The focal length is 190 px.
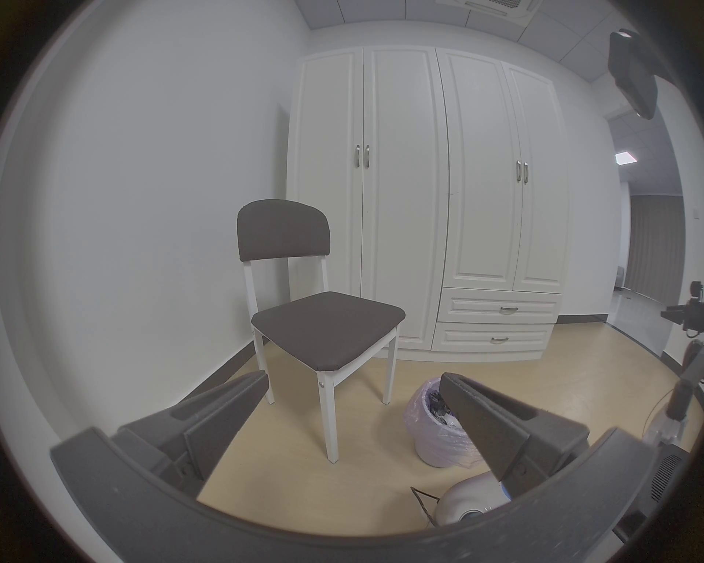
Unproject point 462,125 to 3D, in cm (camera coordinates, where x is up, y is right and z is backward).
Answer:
(74.3, 52.5, -65.8)

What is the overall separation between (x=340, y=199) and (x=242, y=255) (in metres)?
0.53

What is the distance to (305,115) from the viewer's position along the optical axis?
0.78m

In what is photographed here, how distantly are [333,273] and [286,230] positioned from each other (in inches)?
15.07

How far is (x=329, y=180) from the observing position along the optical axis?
84.7 centimetres

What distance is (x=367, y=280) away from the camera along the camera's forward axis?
3.068 ft

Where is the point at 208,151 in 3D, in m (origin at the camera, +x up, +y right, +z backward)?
(0.567, -0.621, -0.598)

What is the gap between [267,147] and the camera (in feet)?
3.15

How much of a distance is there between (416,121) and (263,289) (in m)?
1.23

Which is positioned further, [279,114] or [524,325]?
[279,114]

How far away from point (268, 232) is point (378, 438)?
0.81 meters

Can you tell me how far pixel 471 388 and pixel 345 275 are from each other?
890 millimetres

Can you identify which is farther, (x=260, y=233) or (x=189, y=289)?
(x=189, y=289)

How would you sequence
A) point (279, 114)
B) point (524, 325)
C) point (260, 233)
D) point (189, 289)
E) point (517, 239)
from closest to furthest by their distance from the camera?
point (260, 233), point (189, 289), point (517, 239), point (524, 325), point (279, 114)

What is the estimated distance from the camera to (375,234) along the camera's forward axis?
87.3 centimetres

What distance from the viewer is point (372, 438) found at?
55.3 centimetres

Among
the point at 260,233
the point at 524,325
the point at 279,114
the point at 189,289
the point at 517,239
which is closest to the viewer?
the point at 260,233

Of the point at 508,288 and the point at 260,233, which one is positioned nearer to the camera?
the point at 260,233

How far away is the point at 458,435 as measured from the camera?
0.34 metres

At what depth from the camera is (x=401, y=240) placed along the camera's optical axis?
85.7cm

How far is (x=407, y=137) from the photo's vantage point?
2.392 feet

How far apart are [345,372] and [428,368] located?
725 mm

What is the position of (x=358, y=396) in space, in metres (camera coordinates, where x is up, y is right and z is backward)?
(-0.504, 0.031, -0.766)
